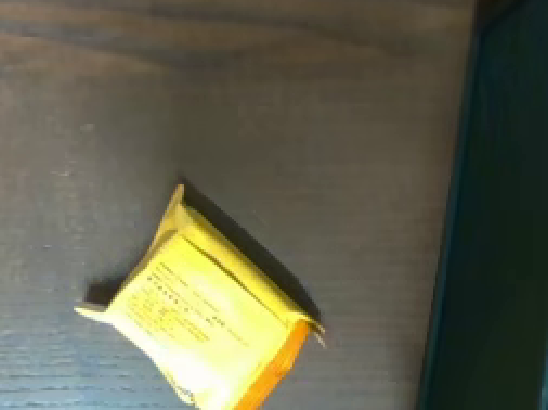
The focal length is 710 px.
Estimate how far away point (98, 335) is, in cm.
26.8
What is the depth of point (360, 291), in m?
0.267
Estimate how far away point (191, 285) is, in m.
0.241
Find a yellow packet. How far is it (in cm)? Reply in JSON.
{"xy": [204, 317], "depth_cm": 24.0}
